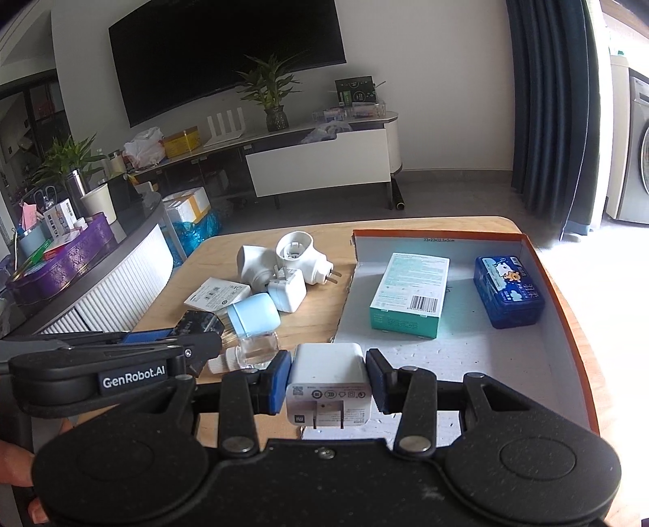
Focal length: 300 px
Let me know the depth of the spot at pixel (179,237). 119.8 centimeters.
Can you tell how far the spot at pixel (254,196) is from the camera? 164.0 centimeters.
Is the spot at pixel (521,119) less than 54 centimeters out from the lens? (yes/no) No.
